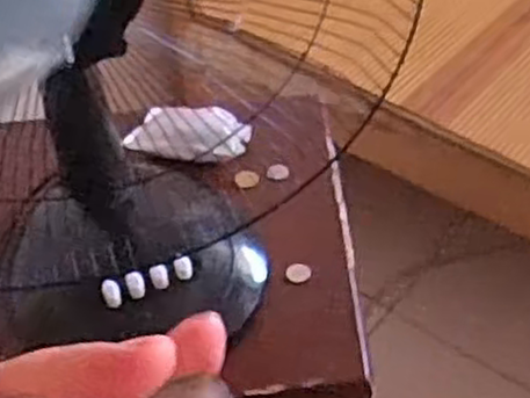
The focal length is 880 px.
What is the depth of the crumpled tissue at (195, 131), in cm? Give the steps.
Endpoints: (124, 137), (251, 137)
True size ≈ 11.5 cm
Apparent size = 251 - 124 = 127 px
Depth = focal length · true size / apparent size = 880 · 11.5 / 127 = 79.7 cm
